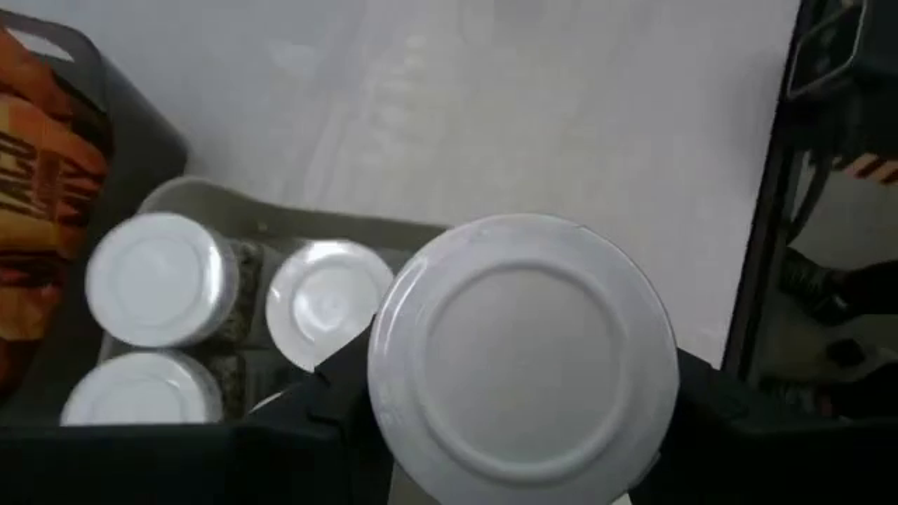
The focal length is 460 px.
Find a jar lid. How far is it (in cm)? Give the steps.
Location: (522, 352)
Edge pixels: (369, 359), (675, 359)
Span in pixels = 675 − 369 = 306 px
True span ≈ 4.5 cm
Distance = focal length × true span / span in pixels = 460 × 4.5 / 306 = 6.8 cm
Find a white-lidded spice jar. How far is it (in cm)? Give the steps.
Location: (173, 274)
Edge pixels: (174, 214), (176, 345)
Span in pixels = √((176 − 174)² + (345 − 214)²) = 131 px
True span ≈ 4.3 cm
Distance = focal length × true span / span in pixels = 460 × 4.3 / 131 = 15.1 cm
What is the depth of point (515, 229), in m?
0.068
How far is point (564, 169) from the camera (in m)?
0.279
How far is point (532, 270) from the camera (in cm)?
6.7
